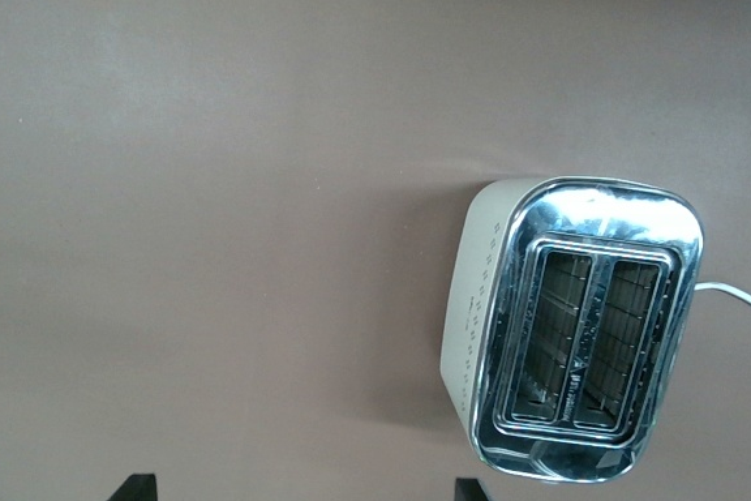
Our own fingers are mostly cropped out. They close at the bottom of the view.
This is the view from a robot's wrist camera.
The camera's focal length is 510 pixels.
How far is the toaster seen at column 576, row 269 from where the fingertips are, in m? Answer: 0.331 meters.
